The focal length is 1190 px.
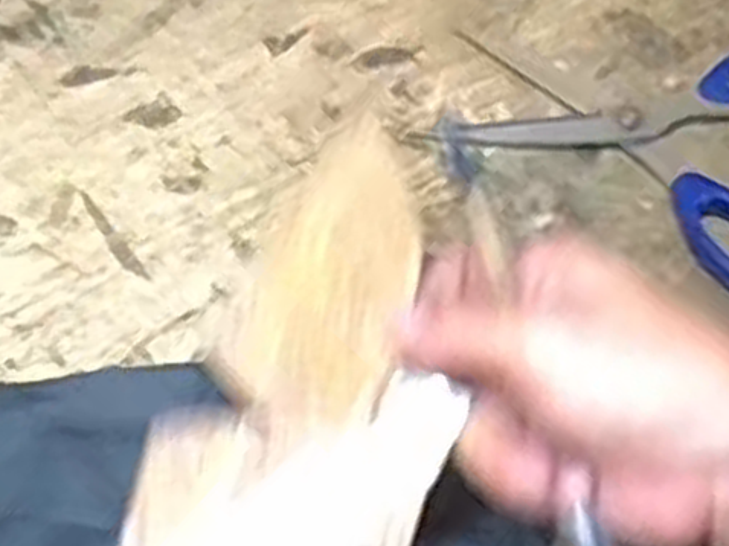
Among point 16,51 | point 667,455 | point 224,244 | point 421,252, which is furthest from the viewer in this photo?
point 16,51

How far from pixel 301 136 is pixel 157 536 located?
0.603 feet

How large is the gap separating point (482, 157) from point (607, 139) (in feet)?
0.159

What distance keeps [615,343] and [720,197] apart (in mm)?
156

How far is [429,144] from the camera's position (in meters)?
0.463

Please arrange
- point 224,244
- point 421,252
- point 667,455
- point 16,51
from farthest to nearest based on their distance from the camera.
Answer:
1. point 16,51
2. point 224,244
3. point 421,252
4. point 667,455

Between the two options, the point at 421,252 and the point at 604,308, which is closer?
the point at 604,308

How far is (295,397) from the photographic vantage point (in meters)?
0.340

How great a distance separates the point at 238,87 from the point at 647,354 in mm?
234

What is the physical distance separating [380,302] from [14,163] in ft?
0.600

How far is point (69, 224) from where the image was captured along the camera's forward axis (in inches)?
17.39

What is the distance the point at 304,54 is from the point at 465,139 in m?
0.077

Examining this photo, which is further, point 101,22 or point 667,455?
point 101,22

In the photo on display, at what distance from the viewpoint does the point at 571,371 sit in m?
0.299

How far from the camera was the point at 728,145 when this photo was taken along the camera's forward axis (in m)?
0.456

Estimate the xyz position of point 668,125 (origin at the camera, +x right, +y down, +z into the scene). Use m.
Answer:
(0.118, -0.057, 0.461)

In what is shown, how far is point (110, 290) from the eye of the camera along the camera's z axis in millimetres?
426

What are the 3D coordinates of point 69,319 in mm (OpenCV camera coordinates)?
(-104, 17, 421)

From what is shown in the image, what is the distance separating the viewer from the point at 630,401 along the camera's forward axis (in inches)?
11.60

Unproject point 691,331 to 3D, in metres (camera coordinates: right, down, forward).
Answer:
(0.084, 0.015, 0.302)

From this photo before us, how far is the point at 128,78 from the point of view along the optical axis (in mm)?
477

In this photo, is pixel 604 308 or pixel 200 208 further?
pixel 200 208

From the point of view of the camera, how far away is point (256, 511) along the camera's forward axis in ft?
1.096
